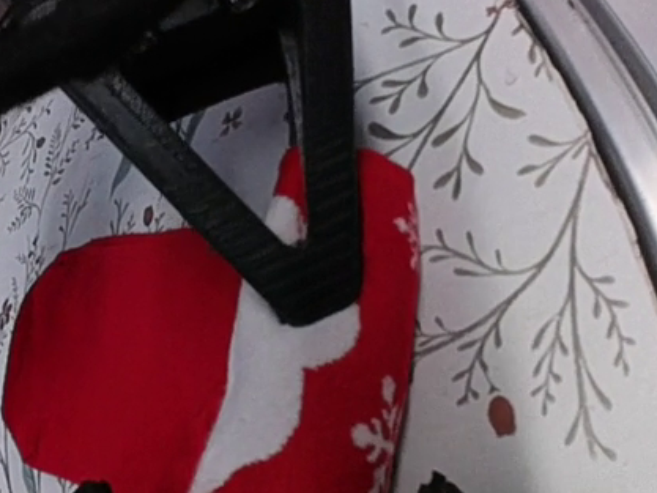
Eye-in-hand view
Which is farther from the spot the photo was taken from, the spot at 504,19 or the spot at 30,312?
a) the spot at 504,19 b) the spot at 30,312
b
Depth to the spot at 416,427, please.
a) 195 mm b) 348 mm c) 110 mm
c
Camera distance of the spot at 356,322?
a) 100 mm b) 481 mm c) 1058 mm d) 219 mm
a
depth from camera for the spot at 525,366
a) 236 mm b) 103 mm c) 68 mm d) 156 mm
b
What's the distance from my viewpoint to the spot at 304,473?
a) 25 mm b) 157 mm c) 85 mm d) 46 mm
c
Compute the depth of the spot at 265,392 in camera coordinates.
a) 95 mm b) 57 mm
a
